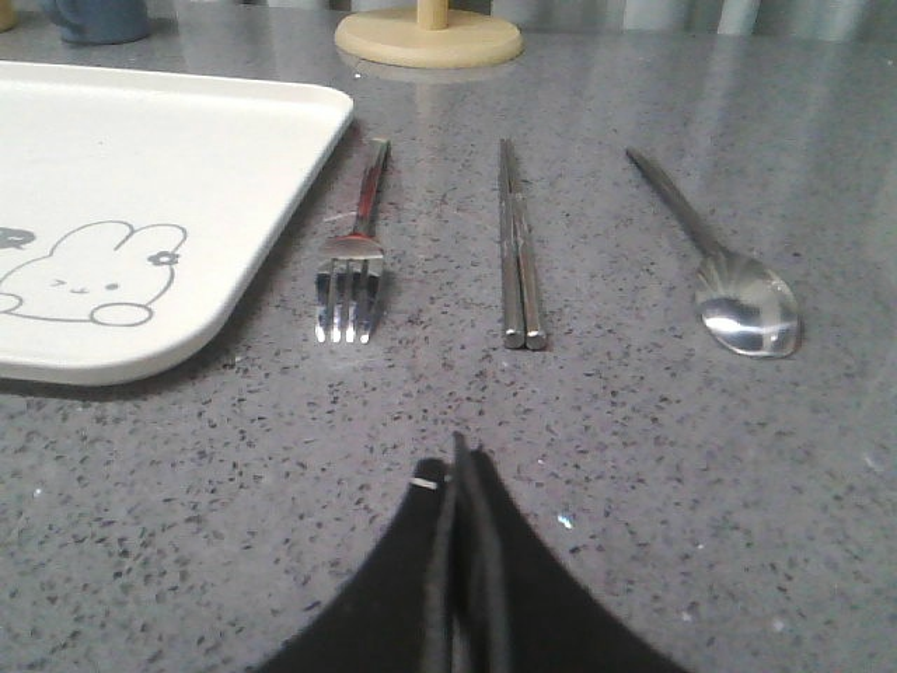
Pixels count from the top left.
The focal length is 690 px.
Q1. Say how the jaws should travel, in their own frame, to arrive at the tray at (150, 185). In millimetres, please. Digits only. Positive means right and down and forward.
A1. [-139, -17, +220]

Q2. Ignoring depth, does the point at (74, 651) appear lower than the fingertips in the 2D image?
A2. yes

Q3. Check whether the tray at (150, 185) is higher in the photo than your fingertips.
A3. yes

